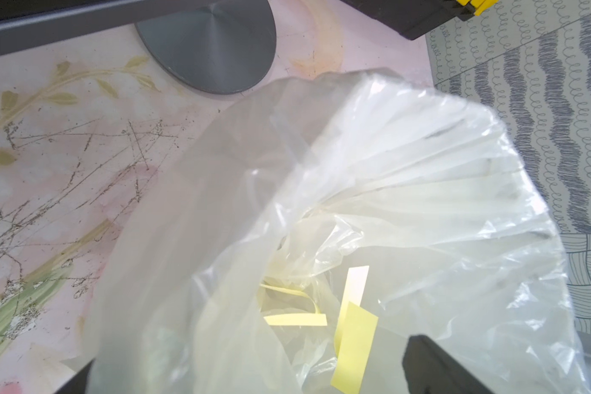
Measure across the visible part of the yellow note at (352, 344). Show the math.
Real span: about 6.3 cm
Endpoints: (340, 390), (362, 308)
Span in pixels = sqrt((362 - 340)^2 + (390 - 308)^2) = 85 px
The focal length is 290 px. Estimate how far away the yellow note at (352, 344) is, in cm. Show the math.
Distance = focal length * real span / span in pixels = 290 * 6.3 / 85 = 21.5 cm
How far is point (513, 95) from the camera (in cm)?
59.9
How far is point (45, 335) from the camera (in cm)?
26.8
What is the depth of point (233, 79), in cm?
37.7
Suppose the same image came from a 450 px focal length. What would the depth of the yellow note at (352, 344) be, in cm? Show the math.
Distance = focal length * real span / span in pixels = 450 * 6.3 / 85 = 33.4 cm
